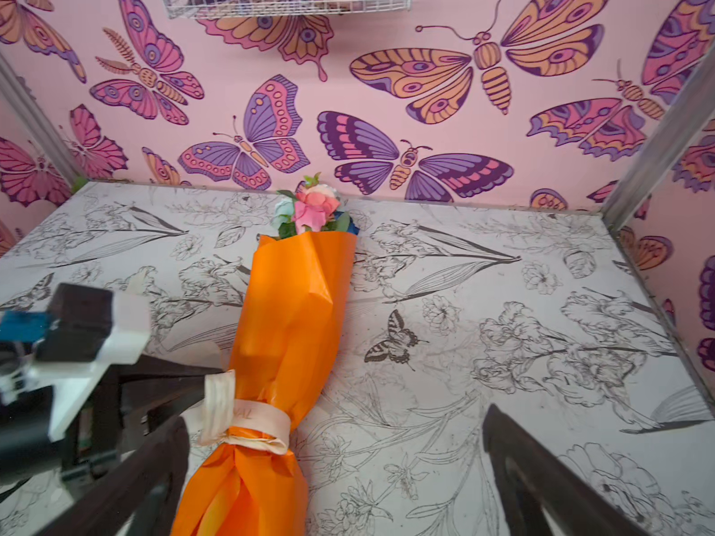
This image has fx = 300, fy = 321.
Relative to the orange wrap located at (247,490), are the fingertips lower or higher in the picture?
higher
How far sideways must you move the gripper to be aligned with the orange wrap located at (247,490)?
left by 3.1 inches
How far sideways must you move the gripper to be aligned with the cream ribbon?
left by 3.6 inches
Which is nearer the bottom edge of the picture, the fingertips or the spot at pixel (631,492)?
the spot at pixel (631,492)
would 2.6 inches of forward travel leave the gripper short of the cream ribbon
yes
